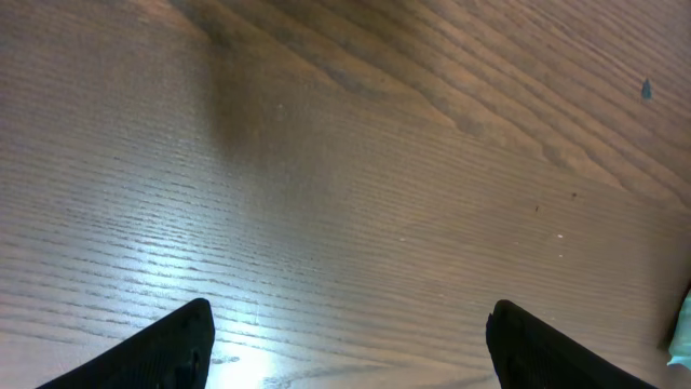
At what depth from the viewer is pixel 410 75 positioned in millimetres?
223

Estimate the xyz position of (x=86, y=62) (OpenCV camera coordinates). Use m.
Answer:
(-0.129, -0.066, 0.172)

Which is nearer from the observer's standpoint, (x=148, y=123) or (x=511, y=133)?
(x=148, y=123)

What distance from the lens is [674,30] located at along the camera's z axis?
283mm

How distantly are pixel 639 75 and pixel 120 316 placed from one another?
0.411m

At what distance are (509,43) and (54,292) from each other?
31.6 centimetres

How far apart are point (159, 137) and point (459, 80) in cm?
18.8

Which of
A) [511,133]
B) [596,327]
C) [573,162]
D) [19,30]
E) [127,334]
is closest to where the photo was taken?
[19,30]

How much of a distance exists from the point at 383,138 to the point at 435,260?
9.9 centimetres

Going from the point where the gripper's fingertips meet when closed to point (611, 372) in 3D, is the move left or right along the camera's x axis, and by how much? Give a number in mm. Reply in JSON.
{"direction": "right", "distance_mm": 45}

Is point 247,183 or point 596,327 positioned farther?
point 596,327

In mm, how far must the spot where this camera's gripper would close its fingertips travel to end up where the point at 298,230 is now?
130

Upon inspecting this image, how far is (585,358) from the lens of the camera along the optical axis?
0.206 ft

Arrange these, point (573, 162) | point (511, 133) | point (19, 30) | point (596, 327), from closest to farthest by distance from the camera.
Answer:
point (19, 30) → point (511, 133) → point (573, 162) → point (596, 327)

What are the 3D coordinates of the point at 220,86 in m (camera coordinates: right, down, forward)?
(-0.070, -0.059, 0.192)

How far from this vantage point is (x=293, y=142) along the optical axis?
21.0 cm

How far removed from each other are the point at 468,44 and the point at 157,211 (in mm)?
218

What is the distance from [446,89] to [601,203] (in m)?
0.182

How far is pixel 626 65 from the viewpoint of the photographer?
0.903 ft

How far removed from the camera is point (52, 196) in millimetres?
178

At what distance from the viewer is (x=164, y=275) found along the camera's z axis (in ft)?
0.663

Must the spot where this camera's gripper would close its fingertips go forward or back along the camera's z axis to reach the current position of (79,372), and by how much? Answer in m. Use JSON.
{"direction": "back", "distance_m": 0.038}

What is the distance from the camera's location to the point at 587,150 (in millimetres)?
280

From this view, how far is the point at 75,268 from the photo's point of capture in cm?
18.8

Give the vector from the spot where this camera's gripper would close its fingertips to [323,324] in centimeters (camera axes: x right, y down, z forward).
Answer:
(-1.6, 5.5, 14.4)

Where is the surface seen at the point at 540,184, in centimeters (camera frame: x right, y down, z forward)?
(15.0, -0.8, 27.2)

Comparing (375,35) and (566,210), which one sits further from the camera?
(566,210)
